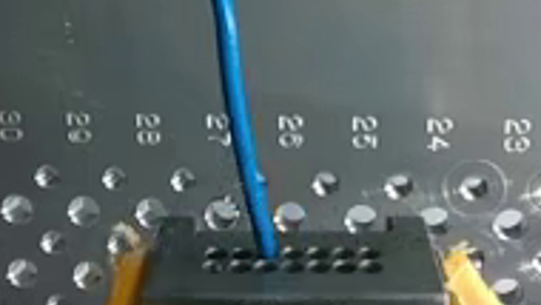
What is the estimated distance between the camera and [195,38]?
0.230 metres

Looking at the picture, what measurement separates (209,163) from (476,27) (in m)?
0.081

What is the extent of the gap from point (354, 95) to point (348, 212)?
3.3cm

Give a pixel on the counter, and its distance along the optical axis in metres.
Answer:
(528, 9), 0.217 metres

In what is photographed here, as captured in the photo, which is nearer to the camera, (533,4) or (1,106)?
(533,4)

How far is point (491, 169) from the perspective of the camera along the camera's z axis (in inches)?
8.98

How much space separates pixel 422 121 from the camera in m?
0.227

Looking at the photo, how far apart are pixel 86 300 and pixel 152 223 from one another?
3.2 centimetres

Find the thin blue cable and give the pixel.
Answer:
(220,9)

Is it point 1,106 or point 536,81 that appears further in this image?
point 1,106

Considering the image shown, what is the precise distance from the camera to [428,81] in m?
0.225

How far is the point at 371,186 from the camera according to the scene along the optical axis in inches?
9.21

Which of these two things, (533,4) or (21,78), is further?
(21,78)

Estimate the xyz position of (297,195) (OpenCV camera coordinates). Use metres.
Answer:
(0.008, 0.012, 0.237)

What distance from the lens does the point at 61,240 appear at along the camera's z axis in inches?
9.95

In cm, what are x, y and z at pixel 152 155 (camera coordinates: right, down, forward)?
(-3.3, 0.1, 24.0)

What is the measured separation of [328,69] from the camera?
0.227 m

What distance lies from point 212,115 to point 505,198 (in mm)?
82

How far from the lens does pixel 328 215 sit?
0.780 ft
